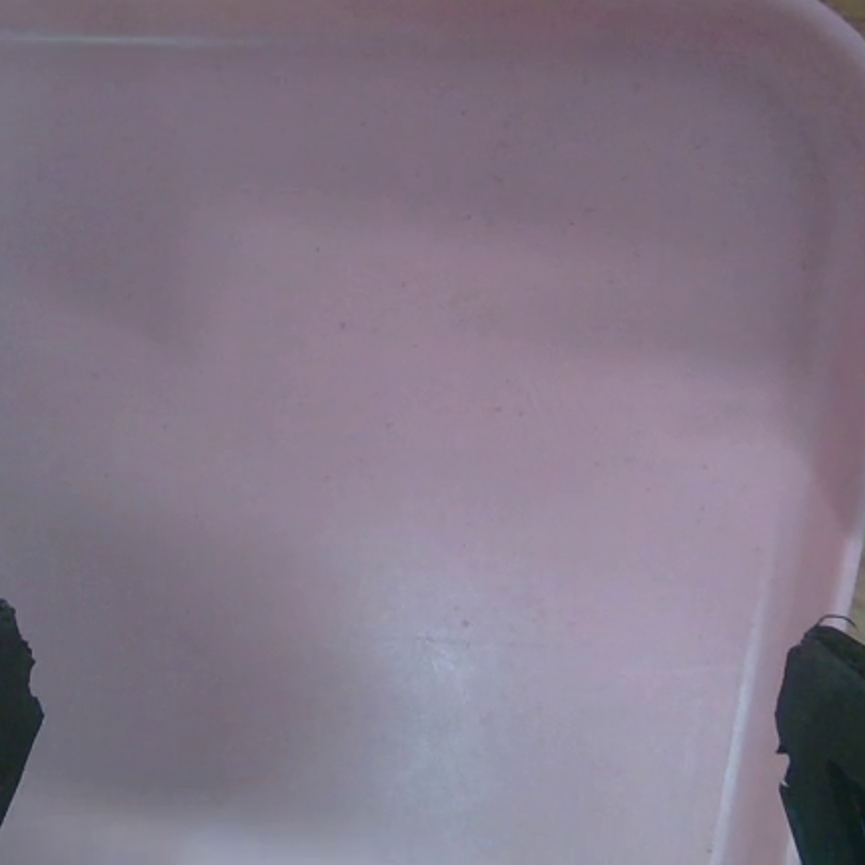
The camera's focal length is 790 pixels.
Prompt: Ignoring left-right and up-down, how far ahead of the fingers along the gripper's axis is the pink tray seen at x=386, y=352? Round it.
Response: 2 inches

